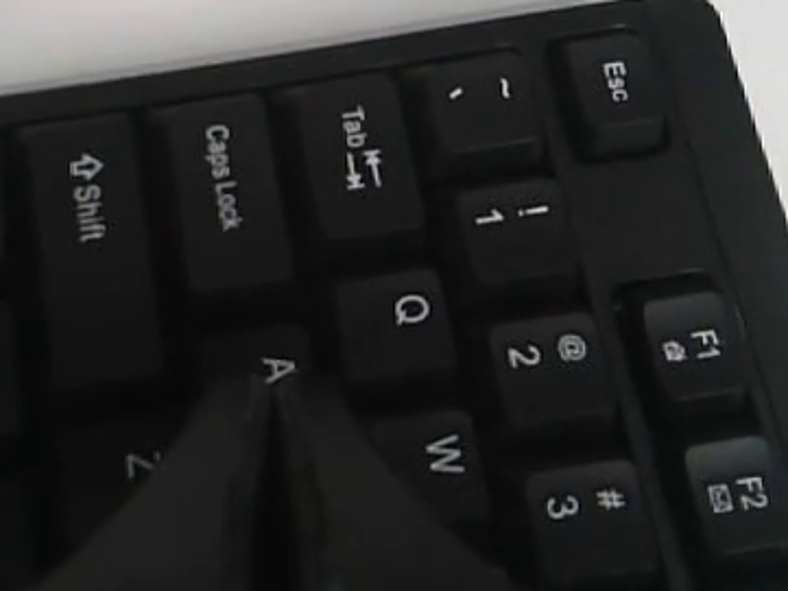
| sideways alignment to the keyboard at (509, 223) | 33 millimetres right. |
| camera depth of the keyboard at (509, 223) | 145 millimetres. |
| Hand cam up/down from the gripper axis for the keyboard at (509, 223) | Up. |
